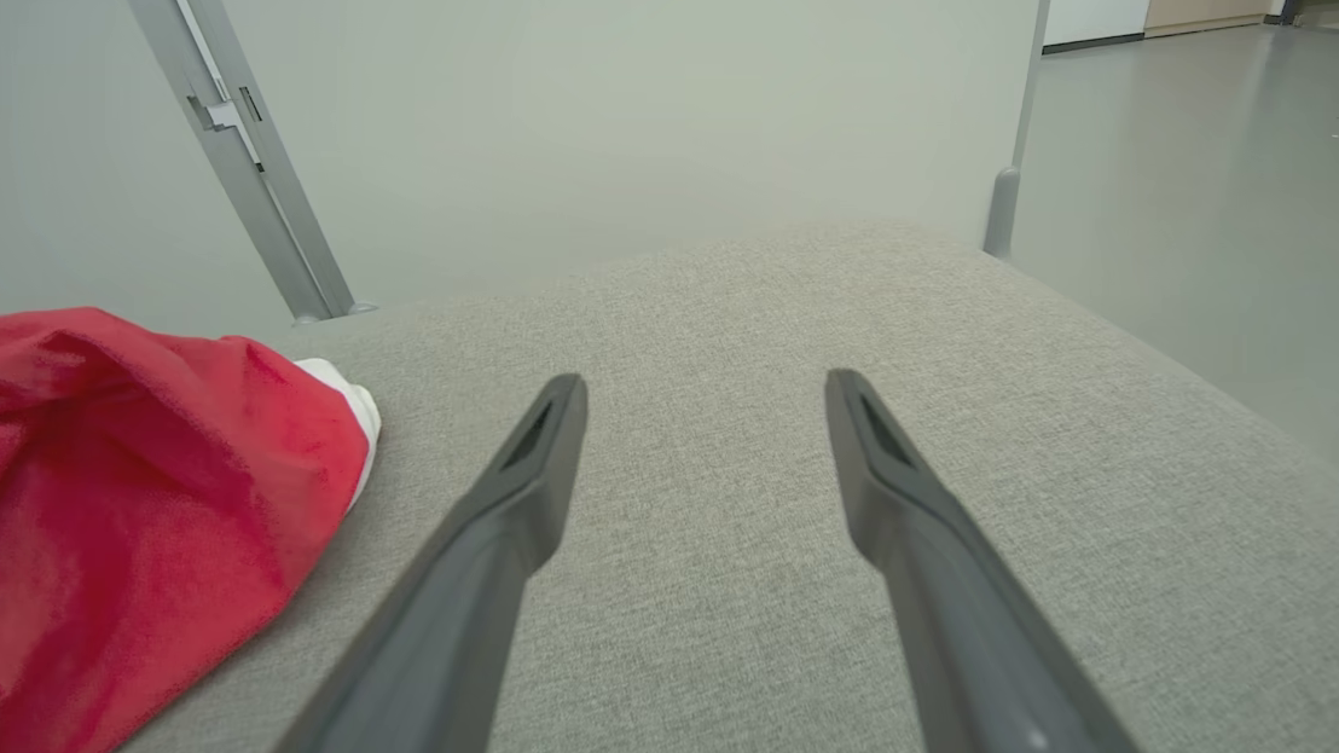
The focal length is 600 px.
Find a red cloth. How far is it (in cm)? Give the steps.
Position in the image: (139, 457)
Opposite edges: (140, 328), (140, 725)
Size in the image = 725 - 328 = 397 px
Physical size: about 12.7 cm
Distance = focal length * physical size / size in the image = 600 * 12.7 / 397 = 19.2 cm
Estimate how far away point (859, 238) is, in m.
0.472
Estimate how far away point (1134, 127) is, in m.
2.146
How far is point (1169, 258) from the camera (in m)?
1.356
